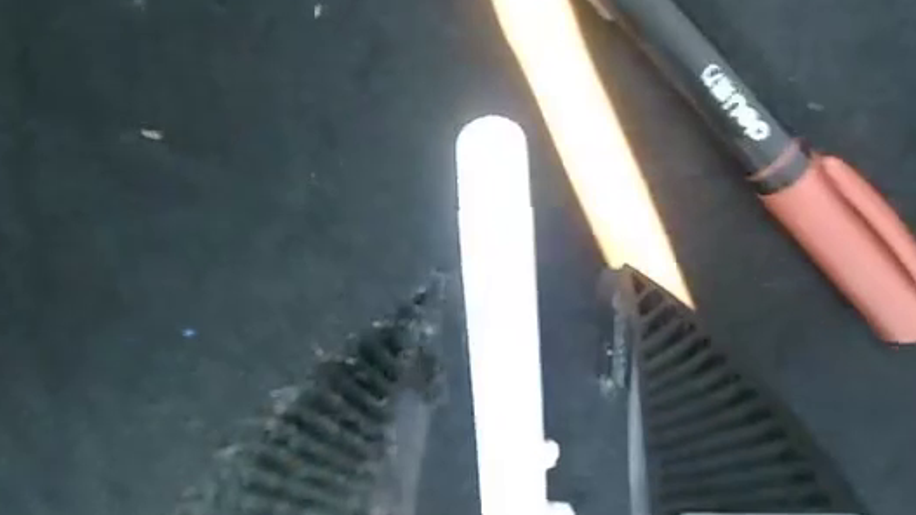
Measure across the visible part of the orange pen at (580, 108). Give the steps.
True span: about 1.2 cm
Edges: (545, 123), (609, 96)
Span in pixels = sqrt((609 - 545)^2 + (123 - 96)^2) = 69 px
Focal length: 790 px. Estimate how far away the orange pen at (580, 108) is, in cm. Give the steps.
Distance = focal length * true span / span in pixels = 790 * 1.2 / 69 = 13.7 cm
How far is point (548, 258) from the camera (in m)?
0.142
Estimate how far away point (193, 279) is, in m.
0.138
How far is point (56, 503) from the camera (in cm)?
14.8
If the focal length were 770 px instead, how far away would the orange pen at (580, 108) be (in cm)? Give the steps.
Distance = focal length * true span / span in pixels = 770 * 1.2 / 69 = 13.4 cm
